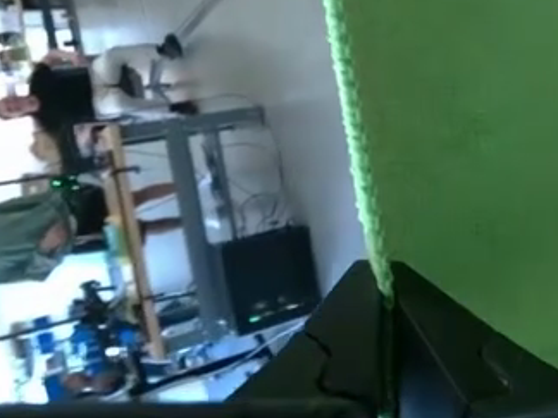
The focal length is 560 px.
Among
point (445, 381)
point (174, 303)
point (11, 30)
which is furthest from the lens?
point (11, 30)

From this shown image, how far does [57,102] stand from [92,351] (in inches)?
62.55

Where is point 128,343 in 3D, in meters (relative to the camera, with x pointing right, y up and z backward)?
(-0.911, -0.820, -3.543)

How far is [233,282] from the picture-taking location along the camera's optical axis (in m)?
2.989

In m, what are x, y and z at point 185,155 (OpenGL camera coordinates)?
(-0.528, 0.307, -3.260)

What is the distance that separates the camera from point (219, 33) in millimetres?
3605

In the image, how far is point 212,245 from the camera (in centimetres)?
298.9

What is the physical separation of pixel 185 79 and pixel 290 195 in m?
1.471

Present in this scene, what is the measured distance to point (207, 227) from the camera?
10.750 feet

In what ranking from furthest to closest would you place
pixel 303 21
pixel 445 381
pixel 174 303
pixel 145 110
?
pixel 145 110 > pixel 174 303 > pixel 303 21 > pixel 445 381

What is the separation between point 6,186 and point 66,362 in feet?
4.933

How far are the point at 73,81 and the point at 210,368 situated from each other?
6.647 feet

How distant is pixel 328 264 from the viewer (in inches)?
117.14

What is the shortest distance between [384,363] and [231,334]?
3013 millimetres

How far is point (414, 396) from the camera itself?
79 millimetres

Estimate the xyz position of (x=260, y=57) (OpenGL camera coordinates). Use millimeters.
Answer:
(-97, 858, -3159)

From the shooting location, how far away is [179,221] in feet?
10.642

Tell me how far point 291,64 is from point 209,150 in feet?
2.579

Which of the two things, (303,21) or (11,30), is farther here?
(11,30)

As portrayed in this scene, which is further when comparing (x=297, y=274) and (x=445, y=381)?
(x=297, y=274)

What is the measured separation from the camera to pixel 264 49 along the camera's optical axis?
3117mm

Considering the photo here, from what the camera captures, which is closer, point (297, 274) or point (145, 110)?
point (297, 274)

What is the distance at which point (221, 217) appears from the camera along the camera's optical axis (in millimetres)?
3317
